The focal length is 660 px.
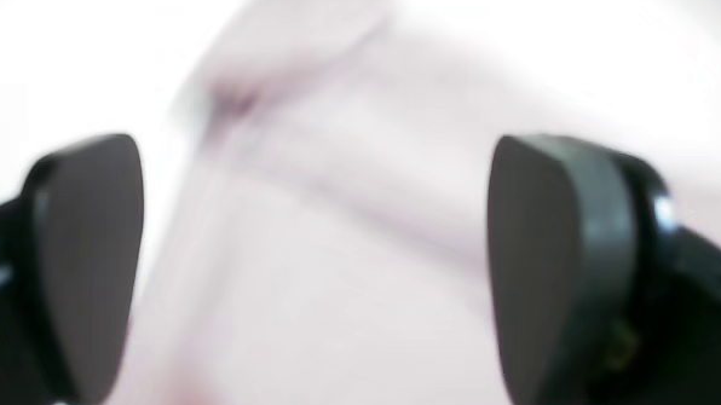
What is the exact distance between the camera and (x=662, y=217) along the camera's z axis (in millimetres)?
79

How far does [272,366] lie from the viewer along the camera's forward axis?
0.233 metres

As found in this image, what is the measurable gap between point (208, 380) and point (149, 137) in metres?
0.095

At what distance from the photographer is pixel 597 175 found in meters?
0.082

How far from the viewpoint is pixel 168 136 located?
9.97 inches

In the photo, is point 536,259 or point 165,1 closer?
point 536,259

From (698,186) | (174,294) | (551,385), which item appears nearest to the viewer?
(551,385)

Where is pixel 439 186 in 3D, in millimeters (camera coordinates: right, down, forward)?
(34, -7, 293)

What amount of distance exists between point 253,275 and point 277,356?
31mm

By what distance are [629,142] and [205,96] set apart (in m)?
0.220

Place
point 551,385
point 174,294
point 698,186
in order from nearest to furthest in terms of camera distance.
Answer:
point 551,385, point 174,294, point 698,186

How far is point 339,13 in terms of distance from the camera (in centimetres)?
31.1

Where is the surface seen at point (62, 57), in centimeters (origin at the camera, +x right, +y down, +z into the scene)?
(-11.6, -5.6, 25.0)

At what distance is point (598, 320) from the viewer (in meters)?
0.081

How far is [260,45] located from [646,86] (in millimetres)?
219

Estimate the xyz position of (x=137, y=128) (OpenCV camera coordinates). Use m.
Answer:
(-0.086, -0.028, 0.250)

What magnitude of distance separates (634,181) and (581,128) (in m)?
0.273

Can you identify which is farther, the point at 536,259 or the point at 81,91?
the point at 81,91

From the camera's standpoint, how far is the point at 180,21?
0.277 metres

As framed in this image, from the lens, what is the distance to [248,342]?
9.16 inches

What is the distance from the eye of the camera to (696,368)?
75 mm

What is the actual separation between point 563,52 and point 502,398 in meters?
0.191

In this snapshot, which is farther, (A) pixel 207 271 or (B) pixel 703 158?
(B) pixel 703 158
